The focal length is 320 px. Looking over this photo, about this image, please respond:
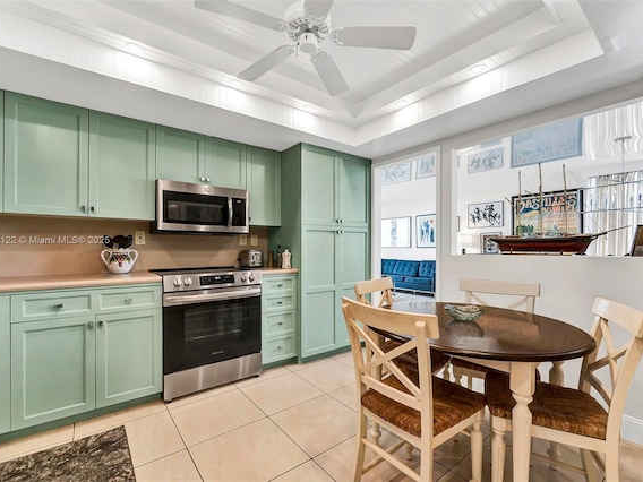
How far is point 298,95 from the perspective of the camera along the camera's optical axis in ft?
8.79

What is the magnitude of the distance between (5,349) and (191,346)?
1080 mm

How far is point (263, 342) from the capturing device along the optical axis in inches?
118

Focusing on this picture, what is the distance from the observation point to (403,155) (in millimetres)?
3406

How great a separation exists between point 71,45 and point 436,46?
89.5 inches

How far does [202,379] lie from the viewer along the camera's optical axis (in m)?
2.59

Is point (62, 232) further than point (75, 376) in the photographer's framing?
Yes

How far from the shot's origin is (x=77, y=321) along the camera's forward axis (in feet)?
6.99

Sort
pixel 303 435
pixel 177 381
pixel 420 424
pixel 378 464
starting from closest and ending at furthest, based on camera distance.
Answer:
1. pixel 420 424
2. pixel 378 464
3. pixel 303 435
4. pixel 177 381

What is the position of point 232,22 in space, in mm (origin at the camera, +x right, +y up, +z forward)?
(-552, 1363, 1981)

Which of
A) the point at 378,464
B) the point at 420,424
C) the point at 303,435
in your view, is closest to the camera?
the point at 420,424

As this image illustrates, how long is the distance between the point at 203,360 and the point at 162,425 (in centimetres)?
54

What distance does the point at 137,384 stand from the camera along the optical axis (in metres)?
2.35

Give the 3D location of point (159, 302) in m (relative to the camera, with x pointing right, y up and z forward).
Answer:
(-1.23, -0.47, 2.43)

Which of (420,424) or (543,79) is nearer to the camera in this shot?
(420,424)

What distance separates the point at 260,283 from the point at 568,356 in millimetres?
2316

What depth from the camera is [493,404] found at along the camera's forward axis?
1.40m

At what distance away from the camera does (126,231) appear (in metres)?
2.84

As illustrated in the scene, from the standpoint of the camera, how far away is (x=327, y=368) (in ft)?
10.2

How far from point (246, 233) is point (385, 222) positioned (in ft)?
21.0

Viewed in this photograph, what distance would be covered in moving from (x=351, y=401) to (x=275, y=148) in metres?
2.49

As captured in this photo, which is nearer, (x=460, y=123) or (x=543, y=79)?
(x=543, y=79)

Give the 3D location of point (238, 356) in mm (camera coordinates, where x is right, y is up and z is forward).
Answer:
(-729, -1020, 2795)
